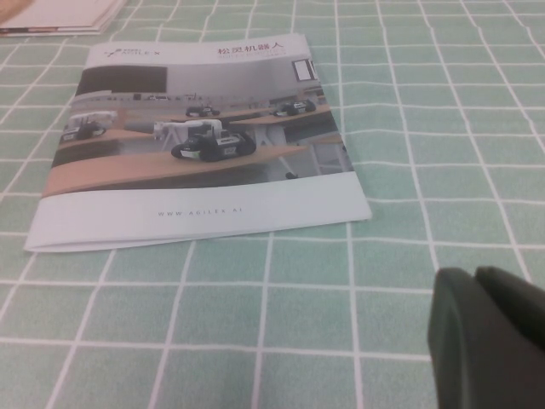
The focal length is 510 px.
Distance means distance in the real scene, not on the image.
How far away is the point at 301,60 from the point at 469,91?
0.15m

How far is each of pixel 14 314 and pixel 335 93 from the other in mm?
297

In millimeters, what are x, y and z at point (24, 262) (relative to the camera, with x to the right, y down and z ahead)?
(-142, 30, 305)

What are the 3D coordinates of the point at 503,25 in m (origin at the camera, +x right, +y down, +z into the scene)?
(0.243, -0.189, 0.530)

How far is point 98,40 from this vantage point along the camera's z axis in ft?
1.77

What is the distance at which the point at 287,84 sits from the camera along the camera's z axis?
1.466 feet

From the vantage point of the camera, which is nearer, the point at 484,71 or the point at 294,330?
the point at 294,330

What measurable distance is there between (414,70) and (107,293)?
0.33m

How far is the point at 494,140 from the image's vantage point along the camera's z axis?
1.243ft

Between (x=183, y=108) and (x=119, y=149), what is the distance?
71 mm

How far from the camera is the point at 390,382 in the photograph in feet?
0.78

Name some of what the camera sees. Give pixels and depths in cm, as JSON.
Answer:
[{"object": "robot brochure", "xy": [197, 145], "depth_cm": 38.0}]

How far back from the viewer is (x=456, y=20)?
21.33 inches

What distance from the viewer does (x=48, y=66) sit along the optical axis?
0.50 meters

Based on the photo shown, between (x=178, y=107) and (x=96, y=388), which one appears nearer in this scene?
(x=96, y=388)

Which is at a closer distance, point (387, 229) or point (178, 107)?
point (387, 229)

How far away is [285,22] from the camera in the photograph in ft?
1.83

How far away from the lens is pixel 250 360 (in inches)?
9.81
